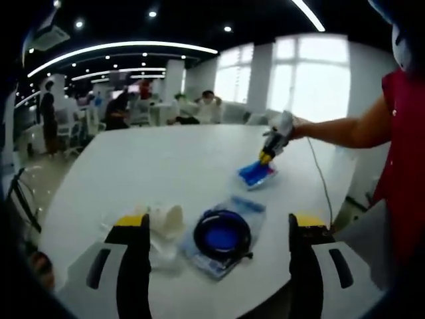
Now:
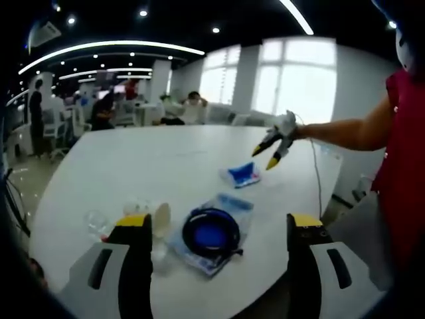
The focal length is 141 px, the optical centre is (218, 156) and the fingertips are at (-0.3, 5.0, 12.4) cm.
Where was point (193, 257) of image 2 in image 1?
[203, 259]
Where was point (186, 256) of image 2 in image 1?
[196, 258]
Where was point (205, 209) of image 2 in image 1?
[217, 210]
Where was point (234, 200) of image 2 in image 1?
[246, 202]
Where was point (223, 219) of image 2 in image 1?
[235, 221]
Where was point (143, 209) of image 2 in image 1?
[154, 210]
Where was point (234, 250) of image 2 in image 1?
[244, 253]
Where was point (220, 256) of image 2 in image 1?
[230, 259]
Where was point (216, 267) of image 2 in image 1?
[225, 269]
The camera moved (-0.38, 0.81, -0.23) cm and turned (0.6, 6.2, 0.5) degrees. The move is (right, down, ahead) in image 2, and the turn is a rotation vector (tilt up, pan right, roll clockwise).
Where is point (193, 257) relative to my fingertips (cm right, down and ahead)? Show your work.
In image 1: (203, 259)
Lens distortion: too large to triangulate
Estimated depth ≈ 19.1 cm
Right of the camera ≈ -4.1 cm
Down from the camera ≈ 17.0 cm
Offset = (right, down, depth) − fingertips = (-4.1, 17.0, 19.1) − (-0.3, 5.0, 12.4) = (-3.8, 12.0, 6.7) cm
If I closed now, would that point be between the fingertips? no
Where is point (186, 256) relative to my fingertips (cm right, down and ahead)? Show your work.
In image 1: (196, 258)
Lens distortion: too large to triangulate
Estimated depth ≈ 18.7 cm
Right of the camera ≈ -5.3 cm
Down from the camera ≈ 16.8 cm
Offset = (right, down, depth) − fingertips = (-5.3, 16.8, 18.7) − (-0.3, 5.0, 12.4) = (-5.0, 11.8, 6.3) cm
If I closed now, would that point be between the fingertips? no
